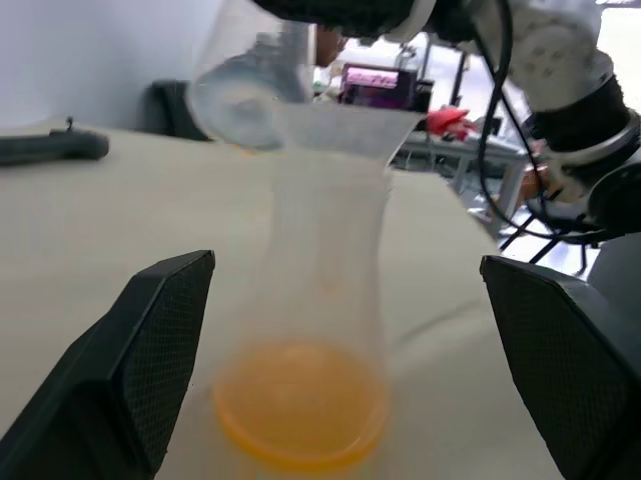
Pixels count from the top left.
The scene depth at the point at <106, 324> is 0.062 m.
The point at <624, 224> appears at a camera distance of 0.301 m.
In the depth comparison of the point at <538, 78> and the point at <507, 262>, the closer one is the point at <507, 262>.
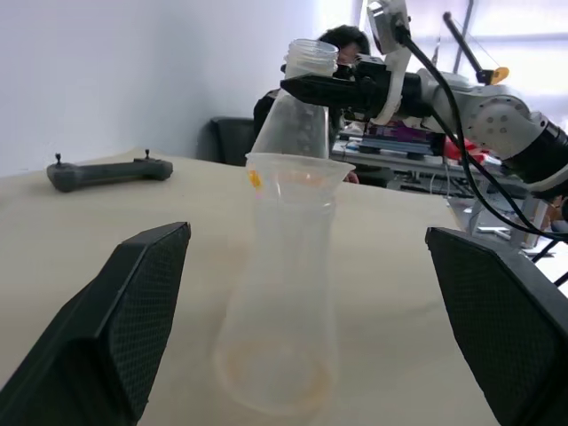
The scene depth at the point at <325, 379> is 0.232 m.
The point at <218, 377> appears at a camera distance of 0.223 m.
In the depth comparison of the point at <126, 414> and the point at <475, 107>, the closer one is the point at <126, 414>.
